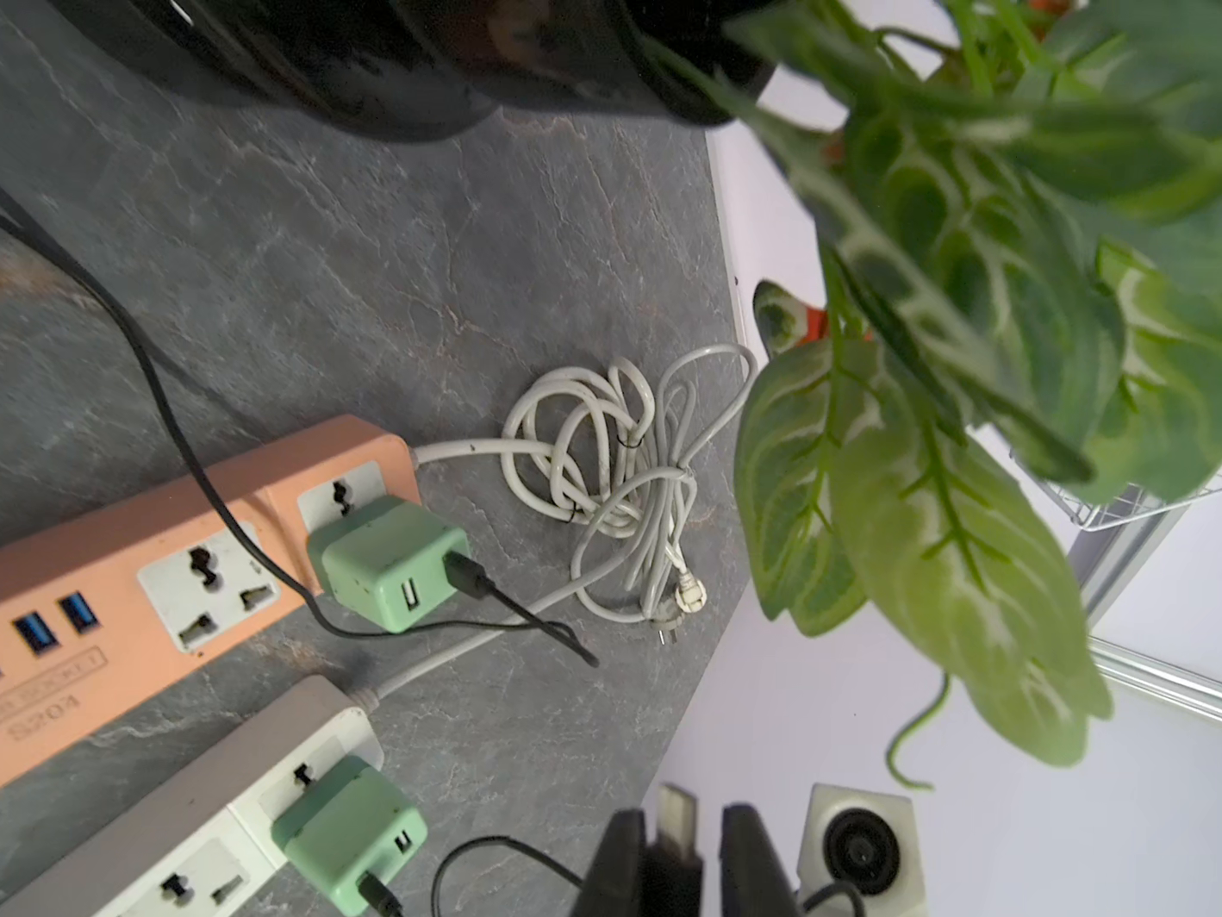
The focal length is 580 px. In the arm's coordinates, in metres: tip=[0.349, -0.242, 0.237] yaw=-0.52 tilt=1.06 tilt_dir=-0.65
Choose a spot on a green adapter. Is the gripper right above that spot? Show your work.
Green adapter: pixel (349, 832)
Going straight down, the gripper lands at: (79, 485)
Error right in the image ~ 0.002 m
Error up in the image ~ -0.139 m
Image right, in the arm's axes = (cos(yaw), sin(yaw)) = (cos(-0.52), sin(-0.52)) = (0.868, -0.497)
Image up, in the arm's axes = (-sin(yaw), cos(yaw)) = (0.497, 0.868)
Move = error right * image right + error up * image up = 0.002 * (0.868, -0.497) + (-0.139) * (0.497, 0.868) = (-0.067, -0.122) m
Target = tip + move = (0.349, -0.242) + (-0.067, -0.122) = (0.282, -0.364) m
Distance to move = sqrt((-0.067)**2 + (-0.122)**2) = 0.139 m
Lined up (within 0.02 m)? 0.139 >= 0.02, so no
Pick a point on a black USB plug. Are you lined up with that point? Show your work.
Black USB plug: pixel (674, 868)
Going straight down, the gripper lands at: (79, 485)
Error right in the image ~ -0.011 m (as if seen from straight overhead; perspective puts the point's pixel right of the landing spot)
Error up in the image ~ 0.015 m (as if seen from straight overhead; perspective puts the point's pixel below the landing spot)
Image right, in the arm's axes = (cos(yaw), sin(yaw)) = (cos(-0.52), sin(-0.52)) = (0.868, -0.497)
Image up, in the arm's axes = (-sin(yaw), cos(yaw)) = (0.497, 0.868)
Move = error right * image right + error up * image up = -0.011 * (0.868, -0.497) + 0.015 * (0.497, 0.868) = (-0.002, 0.018) m
Target = tip + move = (0.349, -0.242) + (-0.002, 0.018) = (0.347, -0.224) m
Distance to move = sqrt((-0.002)**2 + 0.018**2) = 0.018 m
Lined up (within 0.02 m)? 0.018 < 0.02, so yes
